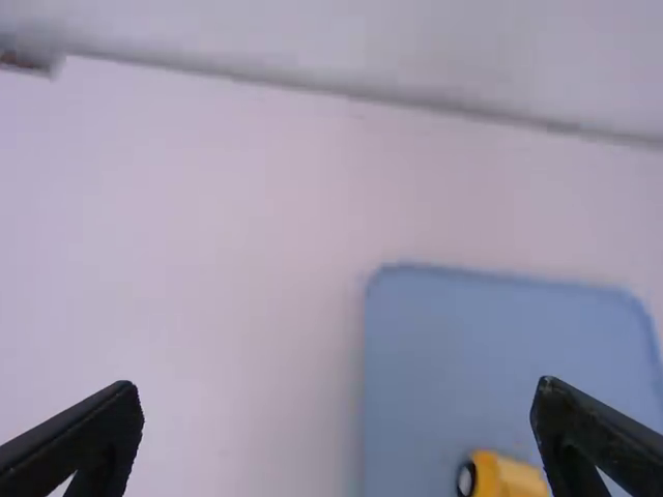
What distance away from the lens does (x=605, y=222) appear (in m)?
0.428

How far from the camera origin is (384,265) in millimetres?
375

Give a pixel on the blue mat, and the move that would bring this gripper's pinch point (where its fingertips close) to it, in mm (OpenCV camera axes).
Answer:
[447, 352], offset (98, 51, 257)

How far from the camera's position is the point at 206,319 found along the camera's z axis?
0.336 meters

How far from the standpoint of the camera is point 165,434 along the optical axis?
0.302m

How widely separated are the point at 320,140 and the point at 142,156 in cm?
17.2

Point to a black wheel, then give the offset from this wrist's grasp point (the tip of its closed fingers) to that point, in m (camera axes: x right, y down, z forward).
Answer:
(466, 479), offset (0.101, 0.137, 0.211)

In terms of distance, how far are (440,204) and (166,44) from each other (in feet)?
1.047

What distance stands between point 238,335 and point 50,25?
0.363 metres

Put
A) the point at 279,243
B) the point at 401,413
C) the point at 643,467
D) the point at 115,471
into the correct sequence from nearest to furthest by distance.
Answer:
the point at 643,467, the point at 115,471, the point at 401,413, the point at 279,243

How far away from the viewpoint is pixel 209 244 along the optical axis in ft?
1.180

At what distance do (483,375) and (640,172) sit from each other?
319mm

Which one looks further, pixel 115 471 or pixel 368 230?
pixel 368 230

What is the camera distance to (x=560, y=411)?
0.271 ft

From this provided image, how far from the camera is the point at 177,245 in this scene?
13.98 inches

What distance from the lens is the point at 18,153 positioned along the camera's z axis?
36.5cm

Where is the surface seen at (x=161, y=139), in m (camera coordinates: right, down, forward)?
(-0.166, -0.110, 0.391)

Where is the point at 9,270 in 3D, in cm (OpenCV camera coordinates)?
(-26.3, 1.4, 32.8)
